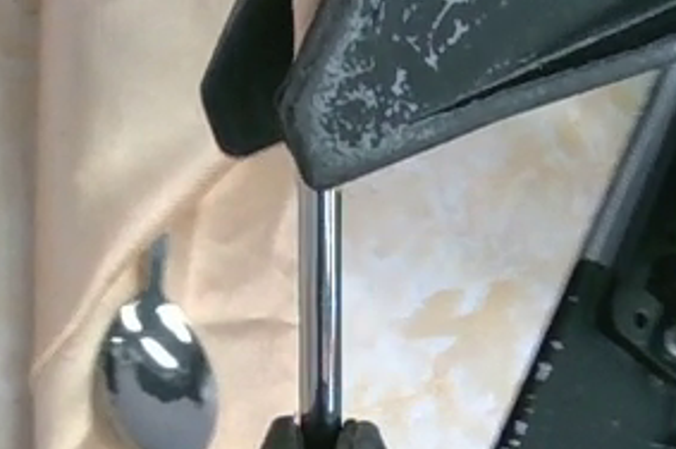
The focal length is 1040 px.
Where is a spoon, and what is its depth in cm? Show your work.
Pixel: (158, 388)
Edges: (99, 376), (199, 343)
Size in pixels = sqrt((199 - 99)^2 + (376 - 343)^2) = 105 px
True size: about 3.0 cm
Distance = focal length * true size / size in pixels = 1040 * 3.0 / 105 = 29.7 cm
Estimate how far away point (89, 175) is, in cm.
29.2
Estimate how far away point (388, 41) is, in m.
0.126
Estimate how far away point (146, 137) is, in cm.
29.8
